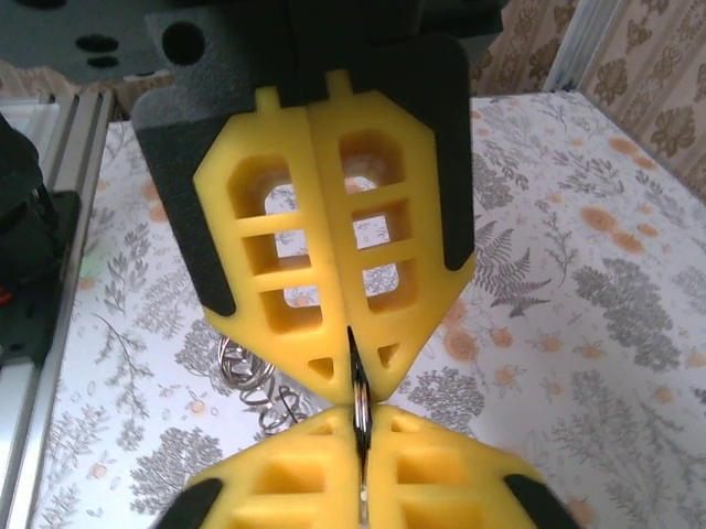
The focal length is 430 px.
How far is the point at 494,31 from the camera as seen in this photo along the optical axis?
105 mm

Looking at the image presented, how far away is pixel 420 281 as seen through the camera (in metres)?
0.08

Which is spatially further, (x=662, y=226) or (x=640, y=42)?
(x=640, y=42)

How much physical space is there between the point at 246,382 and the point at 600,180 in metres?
0.49

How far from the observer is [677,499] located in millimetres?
303

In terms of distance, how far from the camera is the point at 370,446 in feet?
0.24

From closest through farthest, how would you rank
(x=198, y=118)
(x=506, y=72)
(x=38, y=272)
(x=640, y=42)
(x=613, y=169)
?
(x=198, y=118) → (x=38, y=272) → (x=613, y=169) → (x=640, y=42) → (x=506, y=72)

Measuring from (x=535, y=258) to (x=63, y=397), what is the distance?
0.44 metres

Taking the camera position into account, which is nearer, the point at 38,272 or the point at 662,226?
the point at 38,272

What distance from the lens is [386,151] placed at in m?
0.07

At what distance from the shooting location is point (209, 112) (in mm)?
64

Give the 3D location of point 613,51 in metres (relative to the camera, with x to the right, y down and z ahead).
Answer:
(0.406, -0.336, 0.671)

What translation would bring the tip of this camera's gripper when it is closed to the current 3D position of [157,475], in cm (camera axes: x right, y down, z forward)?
(-13.6, 10.8, 19.6)

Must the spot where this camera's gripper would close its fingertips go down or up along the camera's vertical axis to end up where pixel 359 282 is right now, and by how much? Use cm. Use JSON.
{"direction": "up", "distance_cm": 3.2}

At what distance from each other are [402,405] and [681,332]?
28.0cm

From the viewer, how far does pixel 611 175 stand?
0.55 meters

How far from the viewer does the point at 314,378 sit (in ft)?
0.28

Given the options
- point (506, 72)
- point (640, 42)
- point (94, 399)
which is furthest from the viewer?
point (506, 72)

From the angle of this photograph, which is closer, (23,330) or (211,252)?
(211,252)

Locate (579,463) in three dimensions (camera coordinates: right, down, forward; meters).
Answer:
(0.165, 0.147, 0.315)

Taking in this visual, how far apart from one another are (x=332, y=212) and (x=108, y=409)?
1.060ft

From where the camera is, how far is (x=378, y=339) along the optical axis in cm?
8.5

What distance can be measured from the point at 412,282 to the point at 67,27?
7.1cm

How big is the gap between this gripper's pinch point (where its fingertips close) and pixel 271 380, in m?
0.26

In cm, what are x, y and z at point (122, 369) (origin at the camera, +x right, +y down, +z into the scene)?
(-18.4, 8.3, 33.6)

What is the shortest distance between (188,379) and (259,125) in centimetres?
31.4

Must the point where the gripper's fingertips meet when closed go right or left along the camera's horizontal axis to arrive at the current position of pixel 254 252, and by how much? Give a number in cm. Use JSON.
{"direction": "left", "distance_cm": 1.9}
